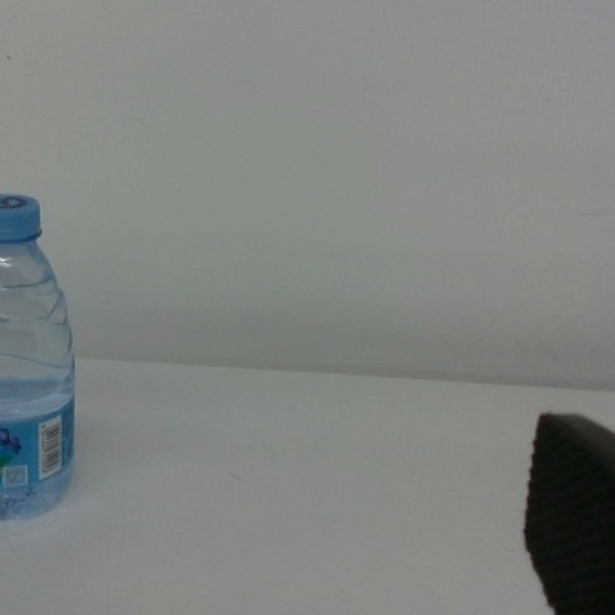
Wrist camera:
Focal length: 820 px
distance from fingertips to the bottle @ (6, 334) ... 12.4 in
